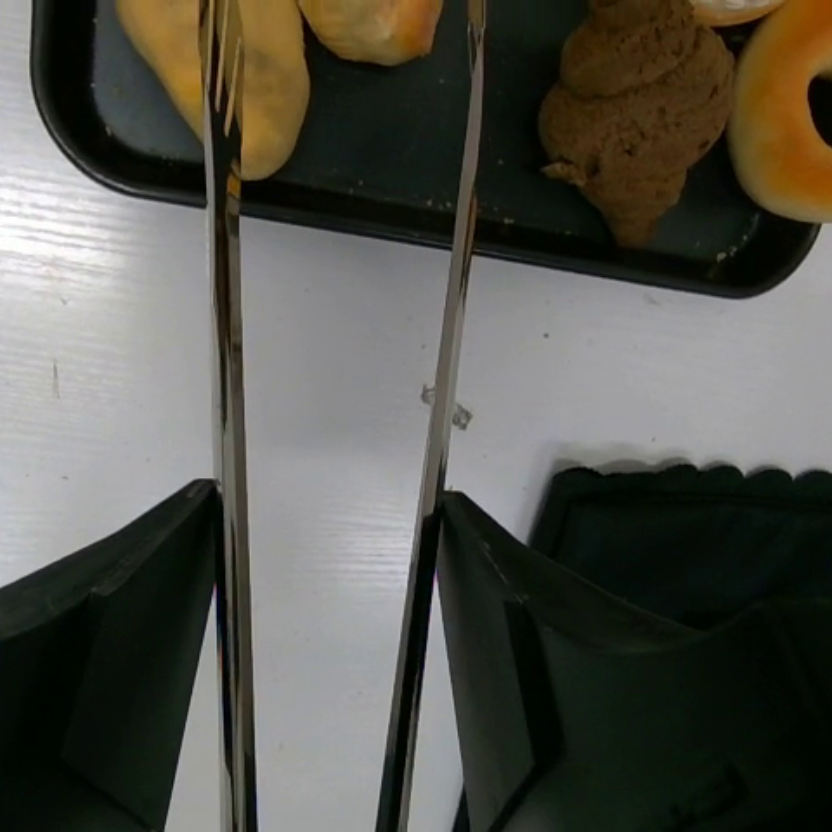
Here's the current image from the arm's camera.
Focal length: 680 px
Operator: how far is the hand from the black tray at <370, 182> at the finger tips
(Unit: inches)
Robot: About 7.1 in straight-line.
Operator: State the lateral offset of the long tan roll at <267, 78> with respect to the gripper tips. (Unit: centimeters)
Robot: 2.4 cm left or so.
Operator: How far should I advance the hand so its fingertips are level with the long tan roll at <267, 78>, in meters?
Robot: Roughly 0.154 m ahead of the tips.
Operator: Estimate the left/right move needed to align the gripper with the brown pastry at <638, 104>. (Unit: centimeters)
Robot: 10.9 cm right, roughly.
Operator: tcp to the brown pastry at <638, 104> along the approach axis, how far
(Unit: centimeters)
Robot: The brown pastry at <638, 104> is 16.5 cm ahead.
